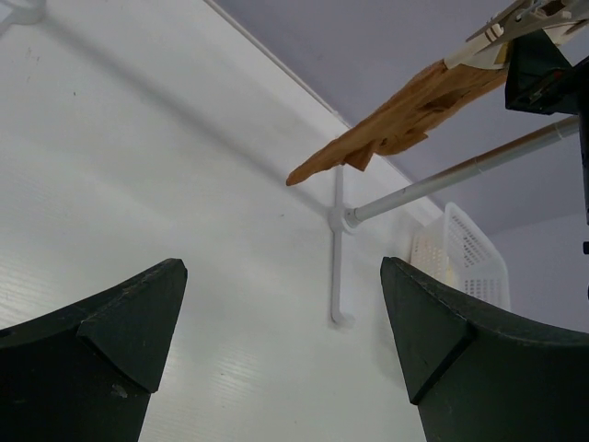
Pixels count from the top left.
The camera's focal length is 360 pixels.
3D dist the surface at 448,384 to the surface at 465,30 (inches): 25
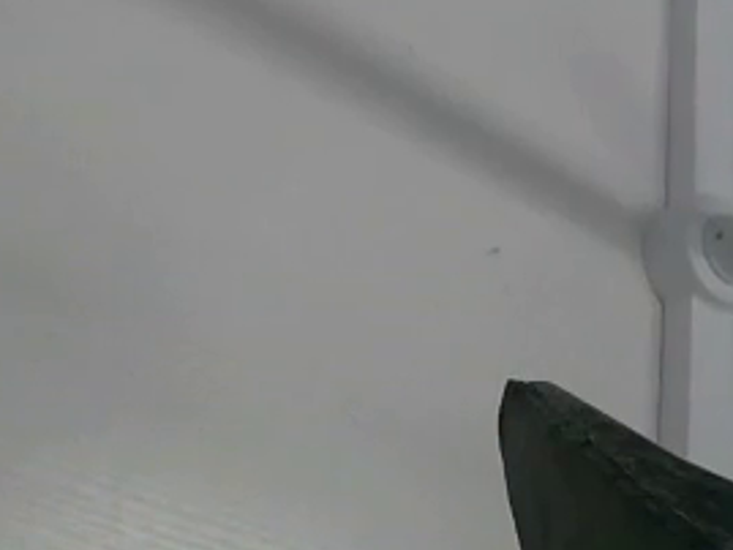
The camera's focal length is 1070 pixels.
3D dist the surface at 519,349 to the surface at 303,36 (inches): 7
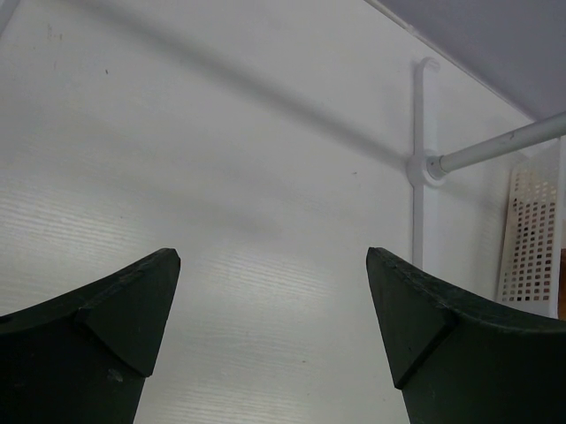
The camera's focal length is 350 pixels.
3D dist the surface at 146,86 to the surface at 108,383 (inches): 13
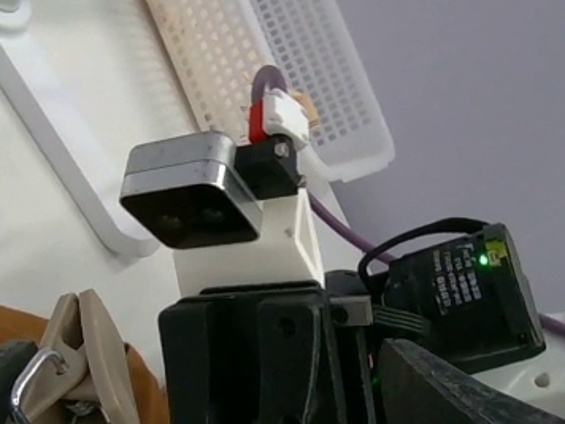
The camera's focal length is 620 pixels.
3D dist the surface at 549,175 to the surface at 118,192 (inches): 22
